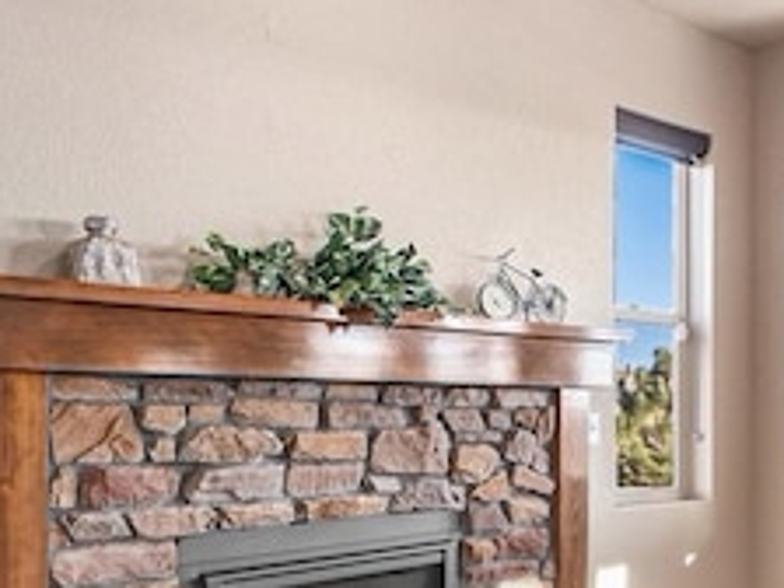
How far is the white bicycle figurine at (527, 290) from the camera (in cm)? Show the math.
Opposite edges: (474, 299), (569, 299)
Physical span ≈ 33.2 cm
Span in pixels = 569 − 474 = 95 px
Focal length ≈ 1060 px
Depth = focal length × physical span ÷ span in pixels = 1060 × 33.2 ÷ 95 = 370.4 cm
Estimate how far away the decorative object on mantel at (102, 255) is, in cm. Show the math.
Opposite edges: (61, 263), (141, 263)
Physical span ≈ 19.9 cm
Span in pixels = 141 − 61 = 80 px
Depth = focal length × physical span ÷ span in pixels = 1060 × 19.9 ÷ 80 = 263.7 cm
